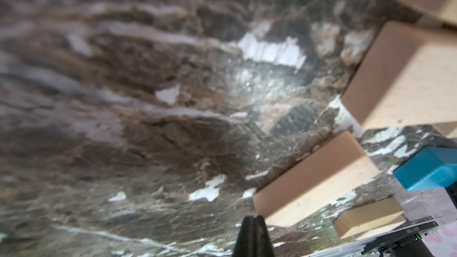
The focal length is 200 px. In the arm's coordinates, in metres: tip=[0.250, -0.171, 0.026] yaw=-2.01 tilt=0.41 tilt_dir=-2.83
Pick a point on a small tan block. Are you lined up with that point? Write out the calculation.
Small tan block: at (366, 217)
Going straight down, the gripper lands at: (247, 199)
Gap right in the image ~ 0.107 m
Gap up in the image ~ -0.084 m
Image right, in the arm's axes = (cos(yaw), sin(yaw)) = (cos(-2.01), sin(-2.01)) = (-0.425, -0.905)
Image up, in the arm's axes = (-sin(yaw), cos(yaw)) = (0.905, -0.425)
Move = gap right * image right + gap up * image up = 0.107 * (-0.425, -0.905) + (-0.084) * (0.905, -0.425) = (-0.121, -0.061) m
Target = tip + move = (0.250, -0.171) + (-0.121, -0.061) = (0.129, -0.232) m
Length of the move = sqrt((-0.121)**2 + (-0.061)**2) = 0.136 m
Lined up (within 0.02 m)? 0.136 >= 0.02, so no
